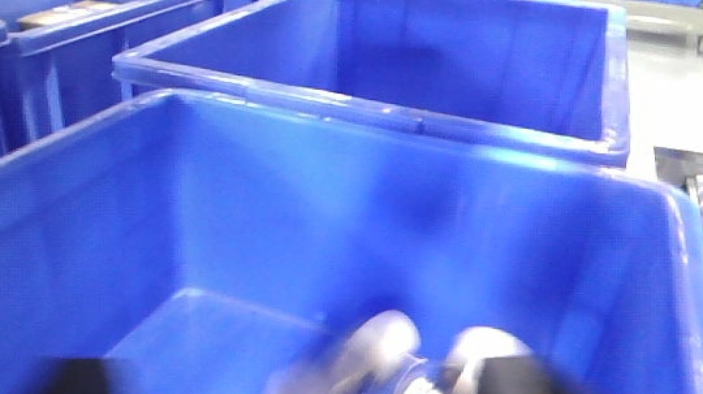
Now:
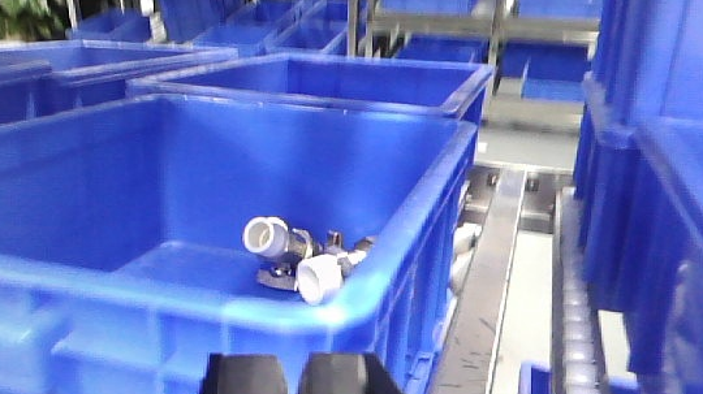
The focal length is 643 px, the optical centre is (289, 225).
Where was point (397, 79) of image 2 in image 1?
[491, 15]
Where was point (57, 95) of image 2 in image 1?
[25, 70]
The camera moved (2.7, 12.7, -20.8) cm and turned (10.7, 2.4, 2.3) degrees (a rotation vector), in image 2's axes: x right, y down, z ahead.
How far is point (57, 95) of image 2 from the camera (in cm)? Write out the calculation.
Match in image 1: (25, 70)
Lens distortion: small
With the camera's turn undone = (25, 70) rotated by (-10.7, -2.4, -2.3) degrees = (-3, 202)
Shift in y = 202 - 95 = 107 px
Pixels from centre = 202 - 225 = -23 px
Depth = (focal length * move down - pixels from centre * move ahead) / shift = (643 * 12.7 - (-23) * (-20.8)) / 107 = (8166.1 - 478.4) / 107 = 7687.7 / 107 = 71.8 cm
